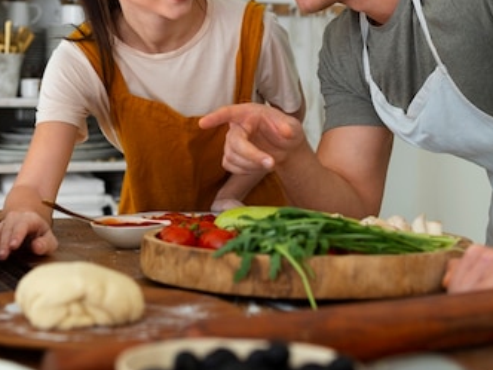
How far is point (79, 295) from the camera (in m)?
1.072
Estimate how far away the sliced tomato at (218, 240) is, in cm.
136.2
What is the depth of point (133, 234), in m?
1.701
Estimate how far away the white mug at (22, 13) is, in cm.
397.5
